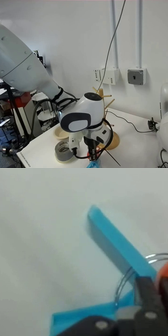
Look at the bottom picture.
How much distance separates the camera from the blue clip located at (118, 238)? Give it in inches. 8 in
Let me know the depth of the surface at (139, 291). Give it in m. 0.15 m
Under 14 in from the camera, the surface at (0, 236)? Yep
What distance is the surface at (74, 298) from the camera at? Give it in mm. 231 mm
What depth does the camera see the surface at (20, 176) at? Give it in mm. 215 mm
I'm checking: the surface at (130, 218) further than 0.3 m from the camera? Nope
